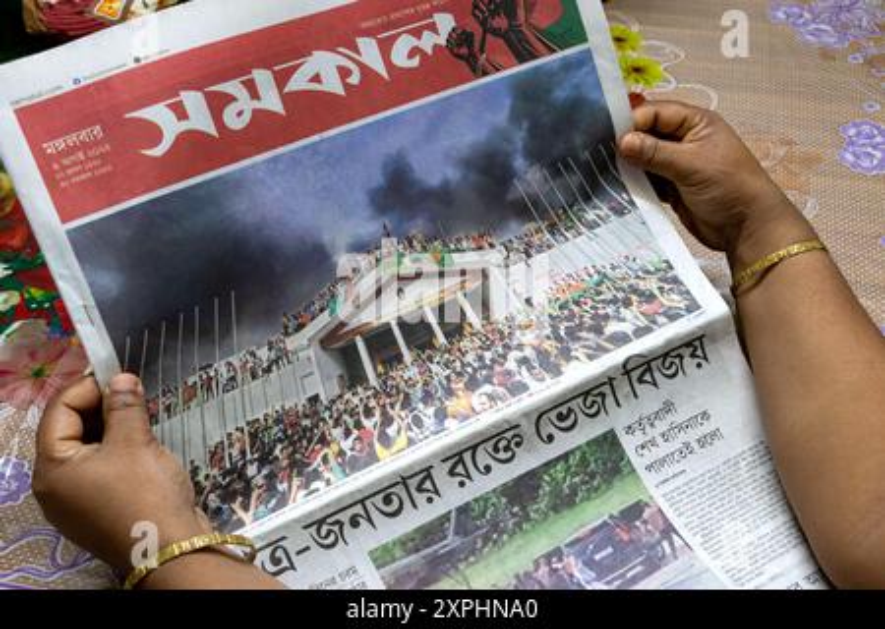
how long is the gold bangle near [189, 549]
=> 0.062 m
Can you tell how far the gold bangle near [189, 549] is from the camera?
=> 0.665 m
